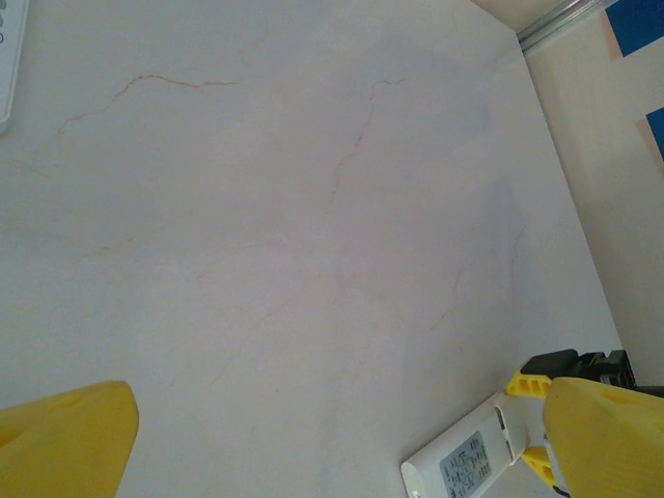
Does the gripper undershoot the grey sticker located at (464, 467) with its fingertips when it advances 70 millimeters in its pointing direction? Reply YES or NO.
YES
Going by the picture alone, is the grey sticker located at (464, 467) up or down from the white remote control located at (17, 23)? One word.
down
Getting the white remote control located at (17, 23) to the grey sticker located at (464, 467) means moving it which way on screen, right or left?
right
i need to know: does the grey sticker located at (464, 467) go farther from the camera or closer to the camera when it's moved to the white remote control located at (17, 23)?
closer
